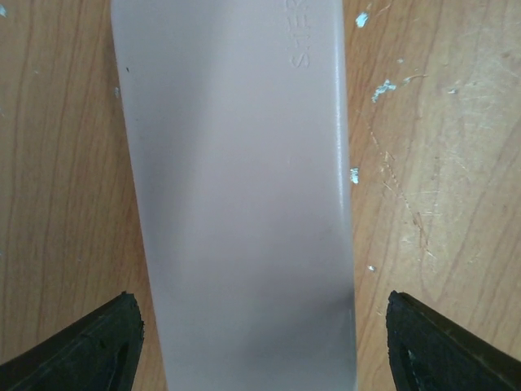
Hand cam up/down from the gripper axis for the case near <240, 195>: up
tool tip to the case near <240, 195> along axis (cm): 2
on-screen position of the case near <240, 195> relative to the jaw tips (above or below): above
